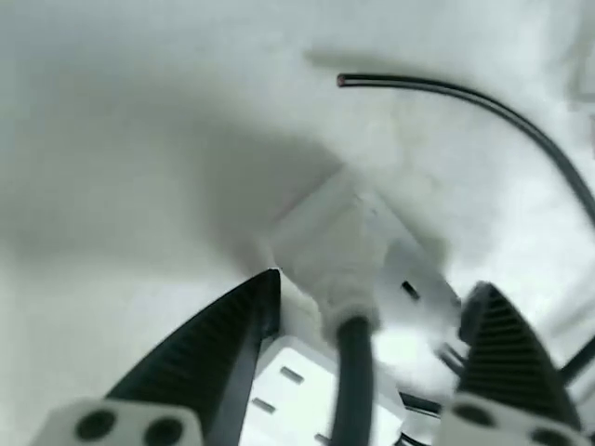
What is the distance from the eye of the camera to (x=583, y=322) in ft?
0.477

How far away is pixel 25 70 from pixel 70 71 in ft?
0.033

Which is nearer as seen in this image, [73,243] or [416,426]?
[73,243]

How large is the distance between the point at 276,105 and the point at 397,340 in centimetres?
8.5

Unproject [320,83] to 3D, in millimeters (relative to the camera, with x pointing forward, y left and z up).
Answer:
(110, -7, 35)

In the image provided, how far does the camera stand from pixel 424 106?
0.379 ft

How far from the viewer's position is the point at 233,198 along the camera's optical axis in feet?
0.381

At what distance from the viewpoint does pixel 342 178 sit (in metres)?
0.116

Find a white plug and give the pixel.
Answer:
(346, 243)

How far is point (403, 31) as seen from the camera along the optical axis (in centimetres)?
10.8

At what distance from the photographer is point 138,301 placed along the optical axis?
0.121 meters

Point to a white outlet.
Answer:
(280, 383)

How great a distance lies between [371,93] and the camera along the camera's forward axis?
0.112 m

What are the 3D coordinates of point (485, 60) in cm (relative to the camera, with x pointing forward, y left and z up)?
(11.4, -5.2, 4.2)

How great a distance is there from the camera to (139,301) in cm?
12.2

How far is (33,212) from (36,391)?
0.056 metres

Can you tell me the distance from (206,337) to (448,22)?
0.325 ft

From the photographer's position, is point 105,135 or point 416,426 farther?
point 416,426
